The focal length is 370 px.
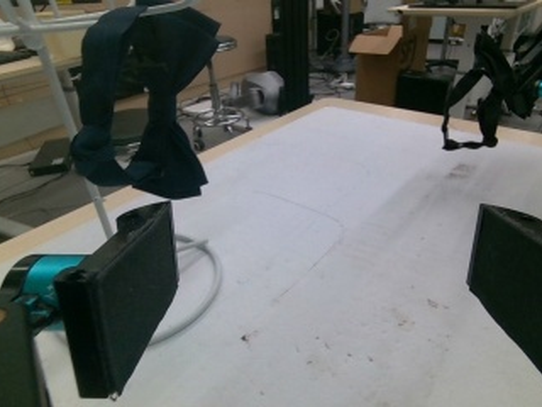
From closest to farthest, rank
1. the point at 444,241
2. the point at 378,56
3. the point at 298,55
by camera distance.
the point at 444,241 < the point at 298,55 < the point at 378,56

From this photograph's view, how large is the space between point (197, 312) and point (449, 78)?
85.77 inches

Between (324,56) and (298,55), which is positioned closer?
(298,55)

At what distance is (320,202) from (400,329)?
0.182m

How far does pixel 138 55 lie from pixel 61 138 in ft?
7.958

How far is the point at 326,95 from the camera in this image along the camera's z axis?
2.972 metres

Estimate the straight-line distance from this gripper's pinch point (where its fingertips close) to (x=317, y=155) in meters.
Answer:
0.419

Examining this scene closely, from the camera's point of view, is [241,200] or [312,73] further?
[312,73]

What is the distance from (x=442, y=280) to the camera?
29.9 cm

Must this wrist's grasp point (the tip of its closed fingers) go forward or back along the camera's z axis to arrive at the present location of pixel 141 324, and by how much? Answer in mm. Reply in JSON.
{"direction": "back", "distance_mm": 35}

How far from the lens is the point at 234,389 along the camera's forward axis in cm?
23.3

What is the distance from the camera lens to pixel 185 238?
367mm

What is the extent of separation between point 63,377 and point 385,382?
0.694ft

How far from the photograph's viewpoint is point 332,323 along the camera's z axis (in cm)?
27.2

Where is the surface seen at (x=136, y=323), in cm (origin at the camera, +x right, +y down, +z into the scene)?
(-2.7, 2.4, 7.6)

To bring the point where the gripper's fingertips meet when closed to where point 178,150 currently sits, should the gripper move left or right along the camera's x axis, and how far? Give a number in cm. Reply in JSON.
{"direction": "left", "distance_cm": 7.1}

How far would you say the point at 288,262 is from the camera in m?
0.332

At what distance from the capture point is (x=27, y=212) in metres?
1.682

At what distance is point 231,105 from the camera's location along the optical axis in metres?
2.518

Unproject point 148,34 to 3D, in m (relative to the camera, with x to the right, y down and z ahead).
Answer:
(-0.066, -0.091, 0.200)

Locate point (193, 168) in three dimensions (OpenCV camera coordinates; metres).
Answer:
(-0.049, -0.022, 0.239)

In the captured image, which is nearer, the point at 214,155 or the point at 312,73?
the point at 214,155

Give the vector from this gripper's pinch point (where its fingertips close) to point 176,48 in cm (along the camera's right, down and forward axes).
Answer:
(-6.7, -9.5, 9.7)

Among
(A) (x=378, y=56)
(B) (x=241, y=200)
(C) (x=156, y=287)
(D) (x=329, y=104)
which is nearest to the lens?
(C) (x=156, y=287)

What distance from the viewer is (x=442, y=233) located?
35.2 cm

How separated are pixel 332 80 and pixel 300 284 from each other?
10.981 ft

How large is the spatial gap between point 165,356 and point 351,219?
8.66 inches
